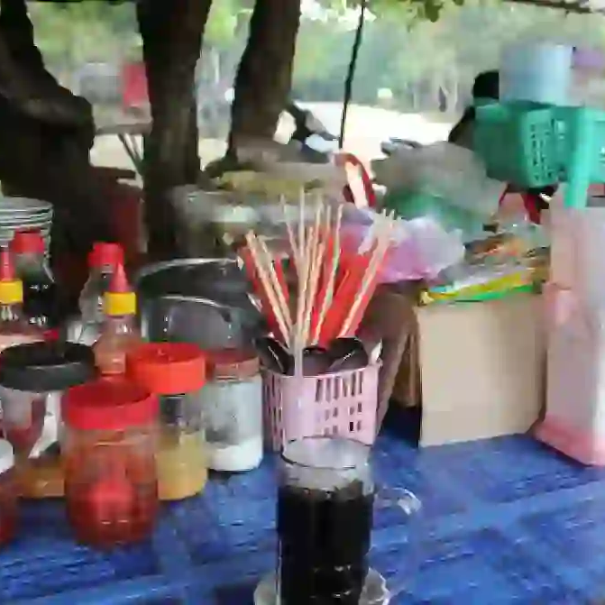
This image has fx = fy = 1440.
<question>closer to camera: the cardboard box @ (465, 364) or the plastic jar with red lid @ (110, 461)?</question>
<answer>The plastic jar with red lid</answer>
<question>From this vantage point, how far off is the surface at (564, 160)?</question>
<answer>1.6 meters</answer>
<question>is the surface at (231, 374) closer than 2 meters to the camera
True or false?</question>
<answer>True</answer>
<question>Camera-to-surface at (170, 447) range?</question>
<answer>1.3 meters</answer>
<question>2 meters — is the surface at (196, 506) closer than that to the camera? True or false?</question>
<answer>True</answer>
